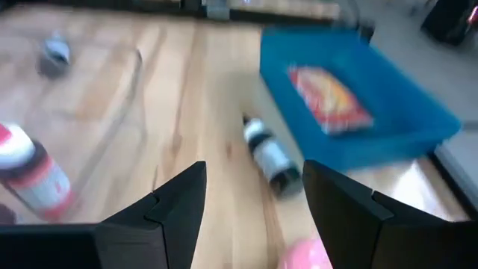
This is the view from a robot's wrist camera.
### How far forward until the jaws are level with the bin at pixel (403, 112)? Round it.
25 centimeters more.

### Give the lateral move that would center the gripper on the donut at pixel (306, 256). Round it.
5 centimeters right to line up with the donut at pixel (306, 256).

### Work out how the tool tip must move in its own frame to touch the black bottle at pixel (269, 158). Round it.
In the end effector's own frame, reaching the black bottle at pixel (269, 158) takes a move of 2 centimeters right, 6 centimeters down and 15 centimeters forward.

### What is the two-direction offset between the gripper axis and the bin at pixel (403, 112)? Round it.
The sideways and vertical offset from the gripper's axis to the bin at pixel (403, 112) is 23 centimeters right and 4 centimeters down.

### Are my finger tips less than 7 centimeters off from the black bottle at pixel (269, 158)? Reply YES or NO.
NO

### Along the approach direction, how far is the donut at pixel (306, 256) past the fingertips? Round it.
6 centimeters forward.

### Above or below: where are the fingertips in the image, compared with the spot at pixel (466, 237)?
In the image, the fingertips are above the spot at pixel (466, 237).

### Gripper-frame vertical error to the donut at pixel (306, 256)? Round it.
The up/down move of the end effector in its own frame that lines it up with the donut at pixel (306, 256) is 11 centimeters down.

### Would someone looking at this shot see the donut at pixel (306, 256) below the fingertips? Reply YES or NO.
YES.

